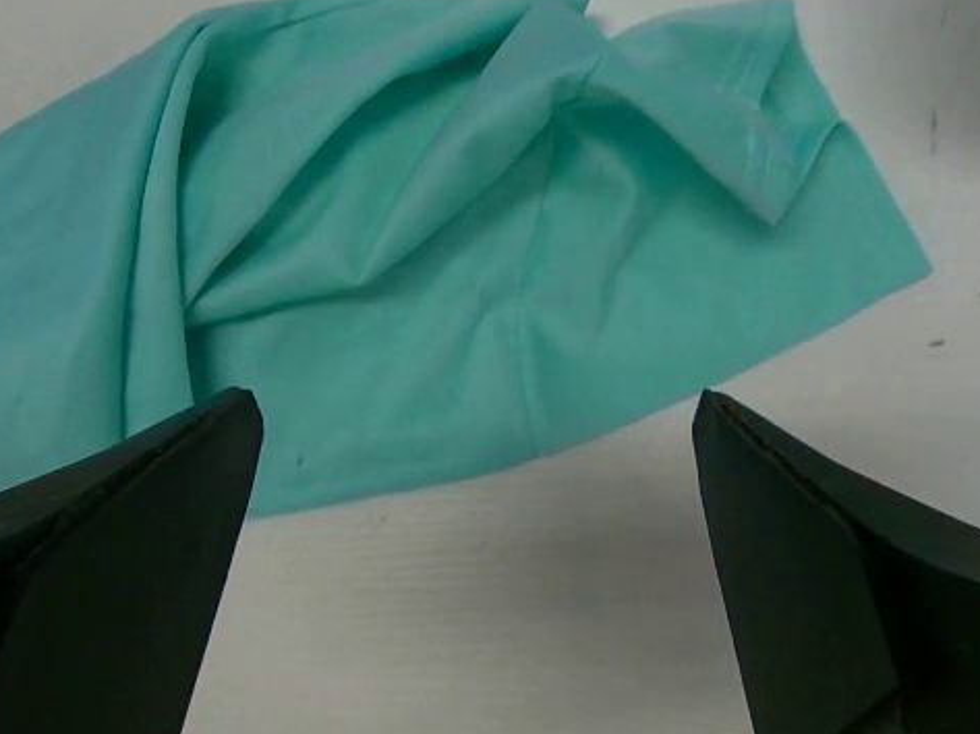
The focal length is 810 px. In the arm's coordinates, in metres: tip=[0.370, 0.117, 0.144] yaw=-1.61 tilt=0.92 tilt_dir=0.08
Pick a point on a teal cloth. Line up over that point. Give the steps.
Teal cloth: pixel (471, 227)
Going straight down, the gripper lands at: (546, 378)
Error right in the picture ≈ -0.026 m
Error up in the picture ≈ 0.051 m
Picture right, in the arm's axes = (cos(yaw), sin(yaw)) = (cos(-1.61), sin(-1.61)) = (-0.039, -0.999)
Picture up, in the arm's axes = (-sin(yaw), cos(yaw)) = (0.999, -0.039)
Move = error right × picture right + error up × picture up = -0.026 × (-0.039, -0.999) + 0.051 × (0.999, -0.039) = (0.052, 0.024) m
Goal = tip + move = (0.370, 0.117) + (0.052, 0.024) = (0.422, 0.141) m
Length of the move = √(0.052² + 0.024²) = 0.057 m
Already lined up (within 0.02 m)? 0.057 ≥ 0.02, so no
